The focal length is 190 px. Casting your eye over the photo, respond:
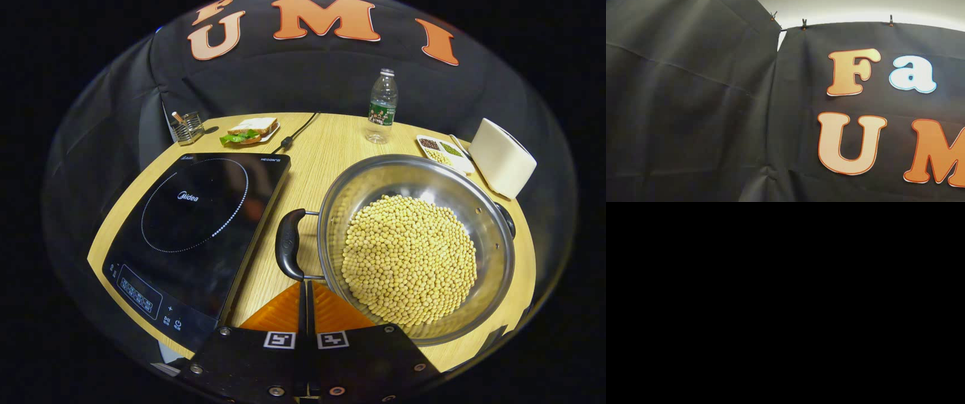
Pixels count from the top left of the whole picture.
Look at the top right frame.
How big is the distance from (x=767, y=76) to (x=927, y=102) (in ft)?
2.571

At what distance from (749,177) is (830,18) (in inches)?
44.43

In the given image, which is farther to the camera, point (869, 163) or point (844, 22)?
point (844, 22)

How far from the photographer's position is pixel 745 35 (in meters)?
0.838

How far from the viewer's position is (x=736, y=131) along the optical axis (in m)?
0.827

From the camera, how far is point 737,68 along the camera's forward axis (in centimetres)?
81.9

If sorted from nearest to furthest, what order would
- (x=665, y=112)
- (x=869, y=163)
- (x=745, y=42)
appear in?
(x=665, y=112) → (x=869, y=163) → (x=745, y=42)

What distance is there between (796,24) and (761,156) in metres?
0.959

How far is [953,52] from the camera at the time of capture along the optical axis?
623 mm

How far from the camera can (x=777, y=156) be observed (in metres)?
0.941

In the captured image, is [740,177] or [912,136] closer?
[912,136]

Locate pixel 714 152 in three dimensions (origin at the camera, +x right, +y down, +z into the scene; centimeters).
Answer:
(-29.5, 21.5, 70.8)

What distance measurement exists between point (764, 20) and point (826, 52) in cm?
38.9

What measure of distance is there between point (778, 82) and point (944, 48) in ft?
2.888

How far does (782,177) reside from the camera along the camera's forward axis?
90.6 centimetres

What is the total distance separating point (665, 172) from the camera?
515mm

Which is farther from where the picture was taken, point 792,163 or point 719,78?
point 792,163

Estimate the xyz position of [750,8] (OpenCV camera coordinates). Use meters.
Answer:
(-0.193, -0.521, 0.834)

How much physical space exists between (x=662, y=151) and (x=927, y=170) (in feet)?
3.248

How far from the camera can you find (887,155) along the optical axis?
2.206 feet

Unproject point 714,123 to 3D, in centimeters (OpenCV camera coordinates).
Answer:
(-28.3, 8.8, 72.0)

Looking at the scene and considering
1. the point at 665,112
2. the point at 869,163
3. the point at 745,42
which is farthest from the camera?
the point at 745,42

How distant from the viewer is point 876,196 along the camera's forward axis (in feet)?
2.128
